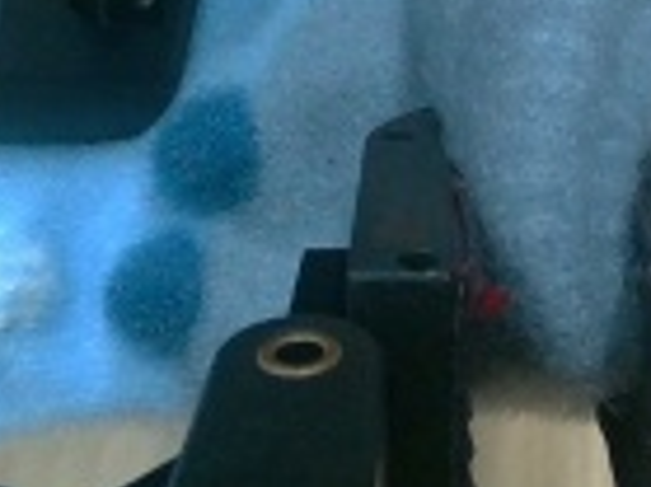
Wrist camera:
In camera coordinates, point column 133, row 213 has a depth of 11.6 cm.
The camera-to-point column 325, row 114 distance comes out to 11.0 cm.
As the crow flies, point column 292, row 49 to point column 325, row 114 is 0.8 cm.
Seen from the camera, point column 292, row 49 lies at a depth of 11.1 cm.
